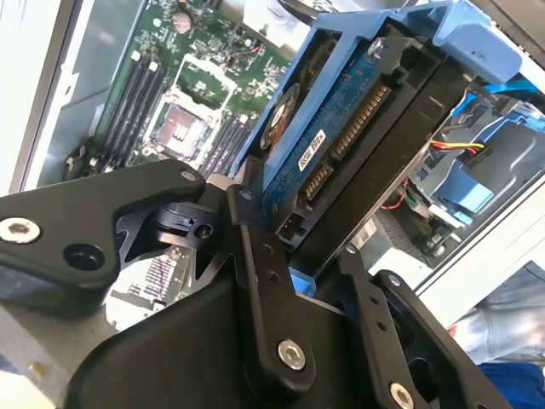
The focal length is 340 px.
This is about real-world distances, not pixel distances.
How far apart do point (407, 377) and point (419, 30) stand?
9.4 centimetres

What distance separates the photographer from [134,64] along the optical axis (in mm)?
391

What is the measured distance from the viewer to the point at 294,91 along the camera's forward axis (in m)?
0.172

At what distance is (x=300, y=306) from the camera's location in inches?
3.13

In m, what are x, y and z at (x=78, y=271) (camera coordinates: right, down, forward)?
(-0.037, 0.013, 0.064)

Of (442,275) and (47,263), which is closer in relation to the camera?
(47,263)

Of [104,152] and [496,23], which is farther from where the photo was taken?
[104,152]

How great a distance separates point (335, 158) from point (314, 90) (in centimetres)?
4.2

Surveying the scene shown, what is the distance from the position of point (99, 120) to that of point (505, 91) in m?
0.437

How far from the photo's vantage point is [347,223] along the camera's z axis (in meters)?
0.111

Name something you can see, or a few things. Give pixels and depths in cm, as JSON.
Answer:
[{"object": "drive", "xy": [340, 145], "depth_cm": 10.5}]

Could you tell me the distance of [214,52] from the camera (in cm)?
39.0

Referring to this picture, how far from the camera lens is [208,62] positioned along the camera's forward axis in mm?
394

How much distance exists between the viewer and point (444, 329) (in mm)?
102

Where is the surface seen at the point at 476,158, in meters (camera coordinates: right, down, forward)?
(0.170, -0.036, 0.277)

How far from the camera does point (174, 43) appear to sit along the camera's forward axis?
386 millimetres

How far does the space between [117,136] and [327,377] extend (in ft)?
1.437

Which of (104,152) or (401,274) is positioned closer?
(401,274)
